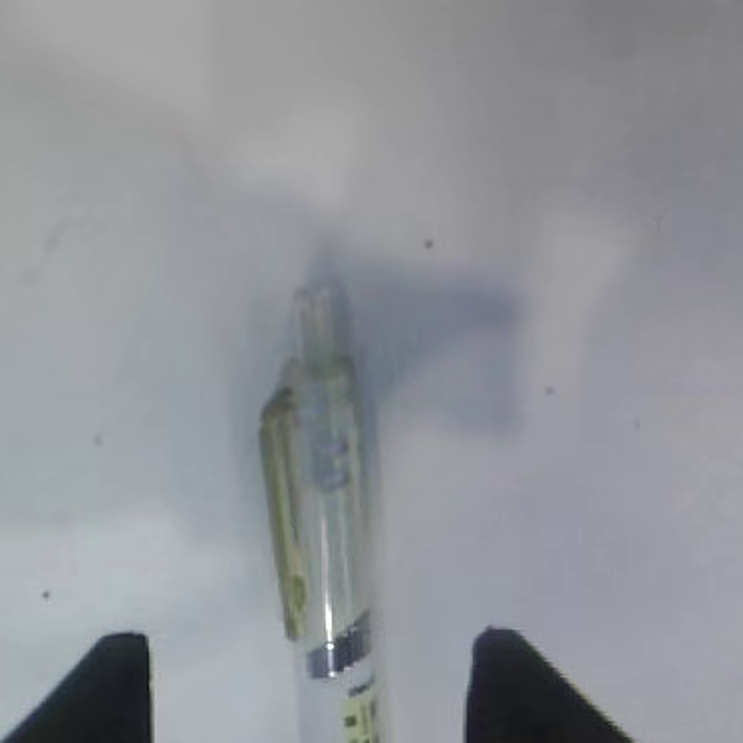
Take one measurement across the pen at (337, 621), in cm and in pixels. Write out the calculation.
Actual size ≈ 1.4 cm
Opposite edges: (285, 626), (372, 618)
Size in the image = √((372 - 285)² + (626 - 618)²) = 87 px
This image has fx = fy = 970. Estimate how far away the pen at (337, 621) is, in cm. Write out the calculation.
Distance from the camera = focal length · actual size / size in the image = 970 · 1.4 / 87 = 15.6 cm
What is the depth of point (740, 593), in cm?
15.8
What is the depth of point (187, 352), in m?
0.153
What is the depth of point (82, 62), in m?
0.141
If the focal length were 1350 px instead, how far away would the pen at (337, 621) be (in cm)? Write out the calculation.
Distance from the camera = focal length · actual size / size in the image = 1350 · 1.4 / 87 = 21.7 cm
